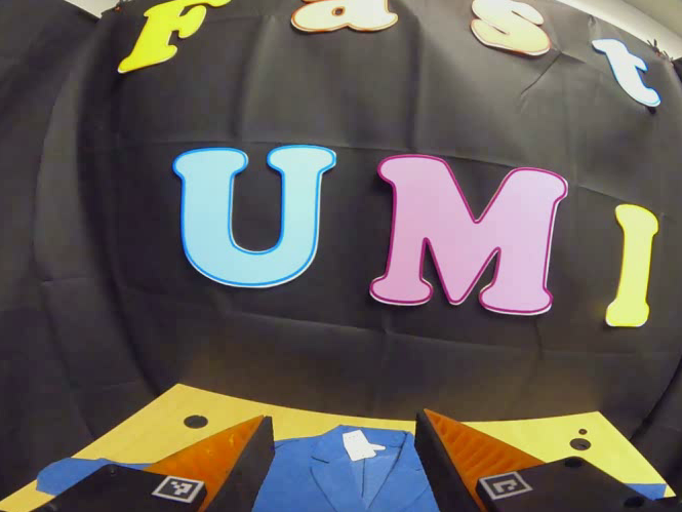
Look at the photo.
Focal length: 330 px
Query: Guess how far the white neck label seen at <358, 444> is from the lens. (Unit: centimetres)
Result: approx. 51.1 cm
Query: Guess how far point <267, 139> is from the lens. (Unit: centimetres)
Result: approx. 59.4 cm
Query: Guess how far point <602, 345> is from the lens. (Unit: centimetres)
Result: approx. 50.8 cm
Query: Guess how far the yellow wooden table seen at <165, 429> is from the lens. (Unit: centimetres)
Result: approx. 51.6 cm
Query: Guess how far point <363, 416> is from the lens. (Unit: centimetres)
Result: approx. 66.4 cm
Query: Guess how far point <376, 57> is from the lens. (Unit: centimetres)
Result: approx. 54.2 cm
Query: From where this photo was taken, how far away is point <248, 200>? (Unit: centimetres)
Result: approx. 61.6 cm
